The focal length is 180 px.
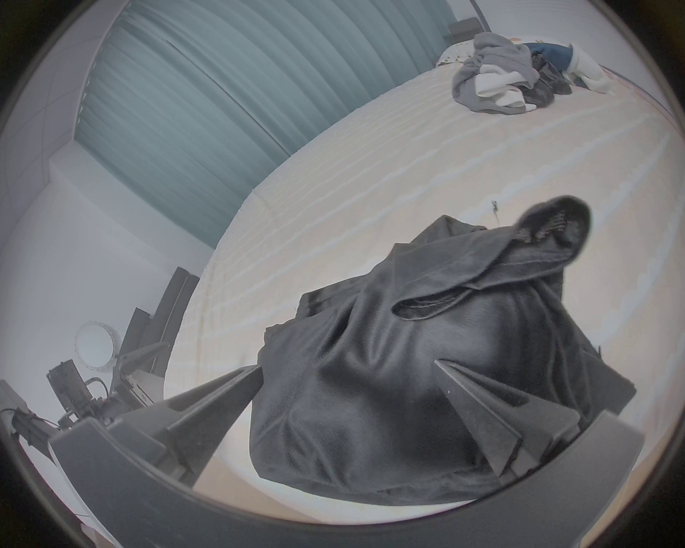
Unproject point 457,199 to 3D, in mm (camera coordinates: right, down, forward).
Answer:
(129, -84, 179)

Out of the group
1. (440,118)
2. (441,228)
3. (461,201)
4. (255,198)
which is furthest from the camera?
(255,198)

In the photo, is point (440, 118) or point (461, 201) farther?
point (440, 118)

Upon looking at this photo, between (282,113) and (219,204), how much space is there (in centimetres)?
115.1

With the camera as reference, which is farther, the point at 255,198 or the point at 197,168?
the point at 197,168

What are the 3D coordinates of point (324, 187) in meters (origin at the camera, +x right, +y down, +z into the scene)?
(-0.043, -0.202, 0.408)

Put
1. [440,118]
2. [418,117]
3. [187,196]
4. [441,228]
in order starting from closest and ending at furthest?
[441,228], [440,118], [418,117], [187,196]

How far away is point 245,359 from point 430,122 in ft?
1.88

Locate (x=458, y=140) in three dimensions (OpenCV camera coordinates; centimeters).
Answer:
(18.4, -21.1, 22.4)

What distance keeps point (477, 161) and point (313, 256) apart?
10.67 inches

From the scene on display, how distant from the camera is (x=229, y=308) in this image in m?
0.39

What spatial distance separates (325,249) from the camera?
0.27 meters

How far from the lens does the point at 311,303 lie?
0.19m

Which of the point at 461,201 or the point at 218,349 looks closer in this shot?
the point at 461,201

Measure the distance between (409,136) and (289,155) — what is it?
1396mm

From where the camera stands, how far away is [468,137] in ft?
0.70

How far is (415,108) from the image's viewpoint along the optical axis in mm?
389

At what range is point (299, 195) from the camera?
0.48 meters

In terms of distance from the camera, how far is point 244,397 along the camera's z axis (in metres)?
0.07

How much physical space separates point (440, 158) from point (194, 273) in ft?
8.29

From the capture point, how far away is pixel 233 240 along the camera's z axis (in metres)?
0.71

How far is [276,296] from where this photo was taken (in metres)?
0.29

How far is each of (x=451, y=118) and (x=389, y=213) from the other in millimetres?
284
